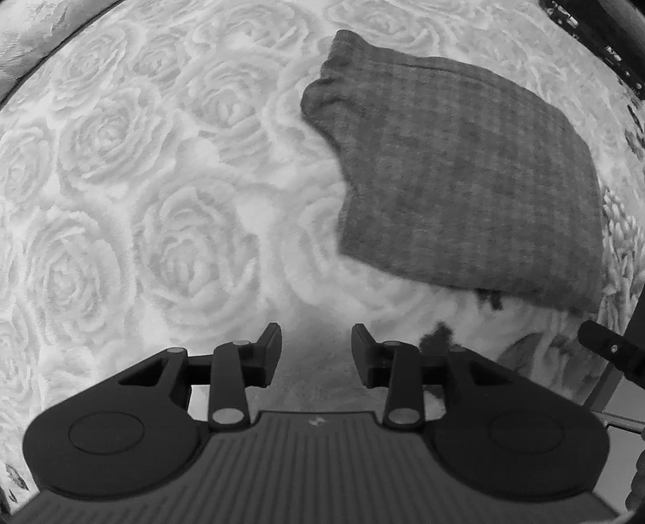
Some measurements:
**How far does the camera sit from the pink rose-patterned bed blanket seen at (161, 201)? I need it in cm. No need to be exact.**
About 20 cm

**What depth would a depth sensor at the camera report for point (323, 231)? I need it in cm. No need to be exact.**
About 20 cm

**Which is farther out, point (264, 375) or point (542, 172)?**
Point (542, 172)

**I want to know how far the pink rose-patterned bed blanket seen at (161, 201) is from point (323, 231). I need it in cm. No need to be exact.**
About 12 cm

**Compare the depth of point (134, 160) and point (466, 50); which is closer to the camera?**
Point (134, 160)

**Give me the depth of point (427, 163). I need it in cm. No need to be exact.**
About 20 cm

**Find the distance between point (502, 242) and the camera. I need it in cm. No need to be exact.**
About 19 cm

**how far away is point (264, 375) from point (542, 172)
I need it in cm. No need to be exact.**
About 26 cm

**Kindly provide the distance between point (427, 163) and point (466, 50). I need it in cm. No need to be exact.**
About 18 cm

